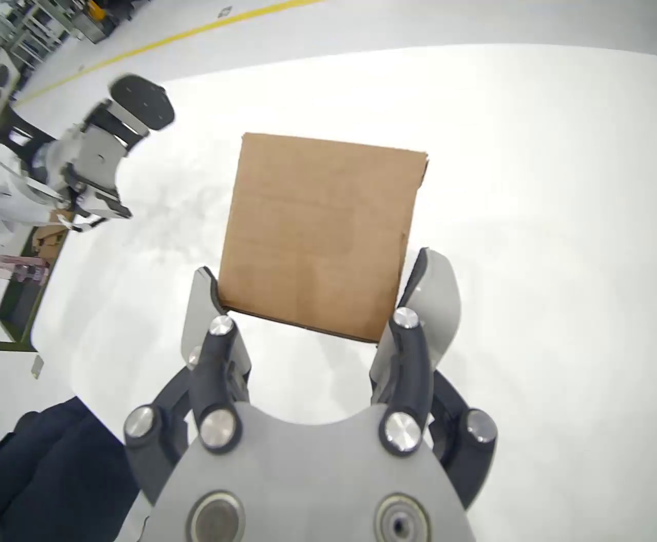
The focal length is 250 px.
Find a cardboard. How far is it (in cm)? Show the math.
Position in the image: (320, 217)
Edges: (303, 326), (336, 142)
Size in the image = √((336 − 303)² + (326 − 142)²) = 187 px
Real size ≈ 7.4 cm
Depth = focal length × real size ÷ size in the image = 250 × 7.4 ÷ 187 = 9.9 cm
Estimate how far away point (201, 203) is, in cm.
35.4
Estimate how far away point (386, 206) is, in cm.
9.1
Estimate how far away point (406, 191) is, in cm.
9.1
